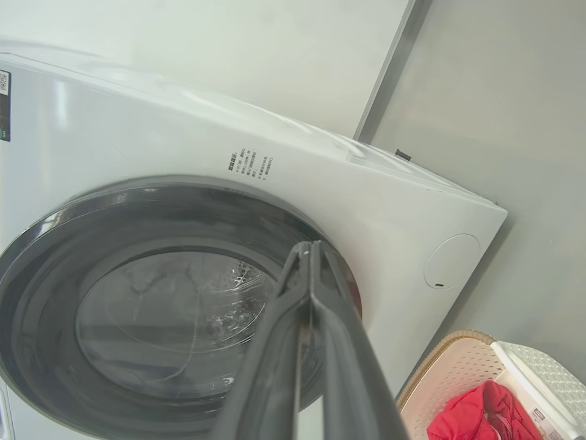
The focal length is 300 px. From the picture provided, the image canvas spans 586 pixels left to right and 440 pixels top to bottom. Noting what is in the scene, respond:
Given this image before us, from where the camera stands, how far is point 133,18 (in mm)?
790

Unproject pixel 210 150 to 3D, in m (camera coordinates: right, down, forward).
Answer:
(-0.096, -0.082, 0.370)

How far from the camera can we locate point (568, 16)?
1.573 ft

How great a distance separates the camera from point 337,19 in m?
0.85

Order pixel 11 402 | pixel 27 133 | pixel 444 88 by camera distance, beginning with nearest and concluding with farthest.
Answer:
pixel 27 133
pixel 11 402
pixel 444 88

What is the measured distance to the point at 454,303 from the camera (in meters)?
0.57

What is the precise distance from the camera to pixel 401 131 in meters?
0.91

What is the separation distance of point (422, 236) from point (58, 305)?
522mm

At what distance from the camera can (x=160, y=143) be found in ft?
1.18

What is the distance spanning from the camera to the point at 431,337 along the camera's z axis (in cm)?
55.7

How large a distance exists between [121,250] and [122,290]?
0.09m

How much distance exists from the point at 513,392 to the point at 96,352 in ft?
2.12

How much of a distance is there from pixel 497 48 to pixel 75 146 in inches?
31.23

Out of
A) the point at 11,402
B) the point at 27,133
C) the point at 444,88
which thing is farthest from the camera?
the point at 444,88

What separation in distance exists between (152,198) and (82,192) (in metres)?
0.08

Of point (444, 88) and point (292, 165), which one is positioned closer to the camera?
point (292, 165)

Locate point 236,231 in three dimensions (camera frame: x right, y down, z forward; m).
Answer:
(-0.071, 0.015, 0.392)

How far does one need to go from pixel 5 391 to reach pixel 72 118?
45.1cm

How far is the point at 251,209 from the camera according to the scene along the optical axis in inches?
15.01

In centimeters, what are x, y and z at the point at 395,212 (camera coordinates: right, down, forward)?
(15.5, -1.1, 44.2)

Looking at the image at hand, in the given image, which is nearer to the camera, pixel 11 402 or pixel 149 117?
pixel 149 117

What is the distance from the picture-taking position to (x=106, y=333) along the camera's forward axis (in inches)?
18.14

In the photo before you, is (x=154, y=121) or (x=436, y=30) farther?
(x=436, y=30)
